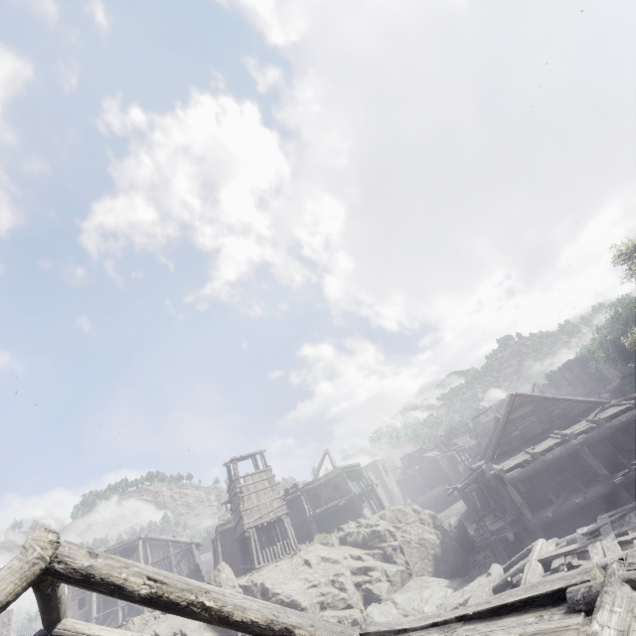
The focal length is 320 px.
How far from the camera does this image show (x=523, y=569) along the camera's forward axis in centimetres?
1105

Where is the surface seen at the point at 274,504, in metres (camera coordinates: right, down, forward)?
(-3.59, 15.45, 26.38)

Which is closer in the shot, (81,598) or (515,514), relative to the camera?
(515,514)

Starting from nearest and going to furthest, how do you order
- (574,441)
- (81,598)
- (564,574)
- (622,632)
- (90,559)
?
1. (622,632)
2. (564,574)
3. (90,559)
4. (574,441)
5. (81,598)

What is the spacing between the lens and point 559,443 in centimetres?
2003

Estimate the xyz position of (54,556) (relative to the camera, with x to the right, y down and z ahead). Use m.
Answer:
(-3.68, 3.32, 4.43)

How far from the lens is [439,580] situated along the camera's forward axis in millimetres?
19719

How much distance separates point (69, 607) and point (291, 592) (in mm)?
33091

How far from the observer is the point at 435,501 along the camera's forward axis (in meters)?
46.5

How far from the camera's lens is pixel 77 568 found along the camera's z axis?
14.6ft

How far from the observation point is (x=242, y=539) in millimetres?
26766

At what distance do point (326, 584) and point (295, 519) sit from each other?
17558mm

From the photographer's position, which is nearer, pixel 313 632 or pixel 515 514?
pixel 313 632

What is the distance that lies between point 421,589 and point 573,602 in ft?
63.1

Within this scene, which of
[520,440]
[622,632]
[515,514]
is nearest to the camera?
[622,632]

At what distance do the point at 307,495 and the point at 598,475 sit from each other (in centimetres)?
2551

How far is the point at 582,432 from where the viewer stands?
65.8 ft

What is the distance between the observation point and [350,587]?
56.1 feet

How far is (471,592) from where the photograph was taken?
1456cm

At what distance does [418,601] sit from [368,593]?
2794 millimetres

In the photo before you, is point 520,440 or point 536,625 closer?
point 536,625

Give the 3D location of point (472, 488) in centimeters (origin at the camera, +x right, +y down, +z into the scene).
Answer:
(1828, 2016, 3762)

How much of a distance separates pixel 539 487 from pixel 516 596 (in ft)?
65.9
